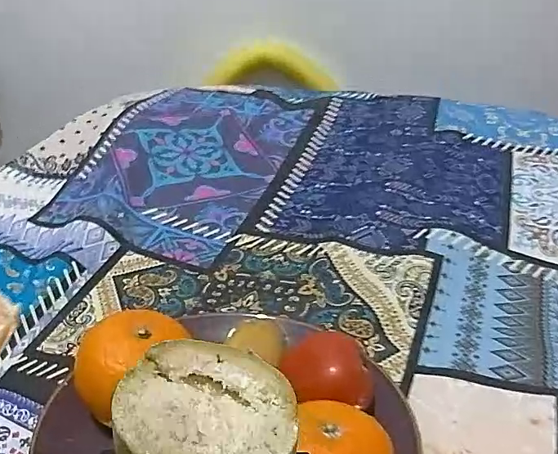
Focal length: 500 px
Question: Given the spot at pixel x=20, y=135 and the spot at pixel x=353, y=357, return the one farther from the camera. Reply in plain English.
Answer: My answer is the spot at pixel x=20, y=135.

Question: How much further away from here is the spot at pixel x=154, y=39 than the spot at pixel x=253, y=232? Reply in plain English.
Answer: Estimated 34.3 in.

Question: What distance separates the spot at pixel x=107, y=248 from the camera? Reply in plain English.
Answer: Around 15.2 in.

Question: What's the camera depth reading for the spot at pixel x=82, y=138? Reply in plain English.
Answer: About 20.9 in from the camera.

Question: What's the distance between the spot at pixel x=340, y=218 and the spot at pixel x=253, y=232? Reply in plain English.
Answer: Approximately 2.8 in.

